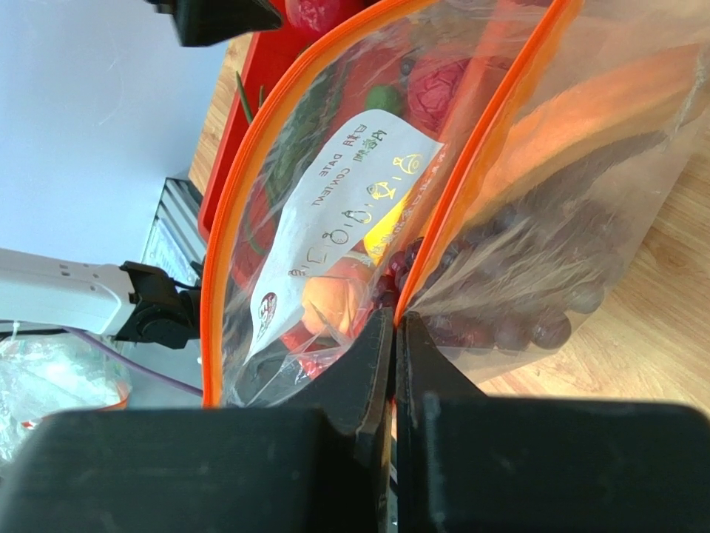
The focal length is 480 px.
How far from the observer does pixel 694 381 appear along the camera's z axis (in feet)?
0.870

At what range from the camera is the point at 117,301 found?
0.505m

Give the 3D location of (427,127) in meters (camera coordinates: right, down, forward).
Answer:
(0.023, -0.044, 0.150)

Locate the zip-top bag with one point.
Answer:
(549, 200)

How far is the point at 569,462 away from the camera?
30mm

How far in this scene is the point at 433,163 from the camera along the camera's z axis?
149mm

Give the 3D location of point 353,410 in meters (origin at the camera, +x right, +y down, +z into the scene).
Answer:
(0.000, 0.022, 0.075)

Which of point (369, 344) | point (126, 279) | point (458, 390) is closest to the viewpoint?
point (458, 390)

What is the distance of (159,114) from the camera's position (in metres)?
0.751

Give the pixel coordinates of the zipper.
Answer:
(259, 143)

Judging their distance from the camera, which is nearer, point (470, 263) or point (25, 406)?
point (470, 263)

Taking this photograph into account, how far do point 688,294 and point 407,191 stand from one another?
22.2 cm

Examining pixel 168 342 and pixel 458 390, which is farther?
pixel 168 342

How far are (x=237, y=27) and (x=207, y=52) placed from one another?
0.400 metres

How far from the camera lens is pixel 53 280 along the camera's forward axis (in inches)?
18.30

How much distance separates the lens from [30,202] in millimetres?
741

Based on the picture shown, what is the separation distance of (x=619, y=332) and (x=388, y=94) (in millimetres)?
240

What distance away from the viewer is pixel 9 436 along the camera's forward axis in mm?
806

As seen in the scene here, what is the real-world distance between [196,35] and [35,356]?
687 millimetres
